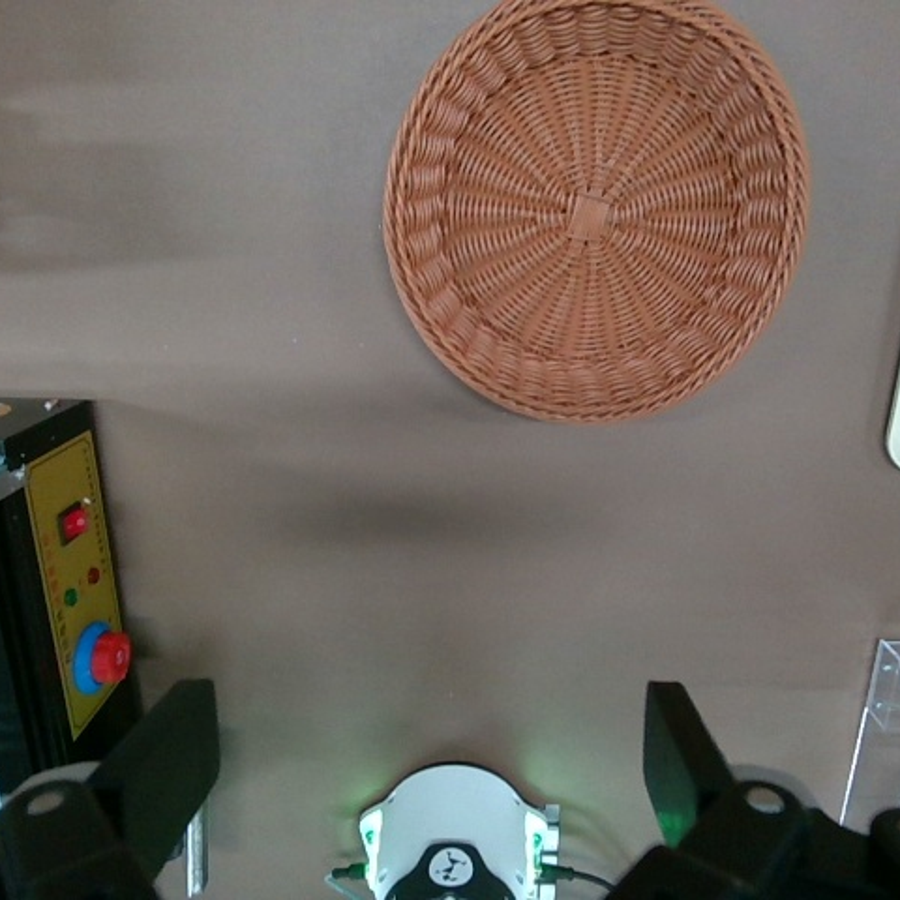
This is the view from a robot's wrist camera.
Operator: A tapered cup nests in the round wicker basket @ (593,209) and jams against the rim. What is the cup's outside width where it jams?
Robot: 11 in
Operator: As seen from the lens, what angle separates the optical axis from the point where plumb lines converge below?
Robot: 18 degrees
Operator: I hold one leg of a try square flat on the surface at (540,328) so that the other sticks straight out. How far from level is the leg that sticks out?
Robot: 86 degrees
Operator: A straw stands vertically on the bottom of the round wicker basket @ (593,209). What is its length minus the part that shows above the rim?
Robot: 2 in
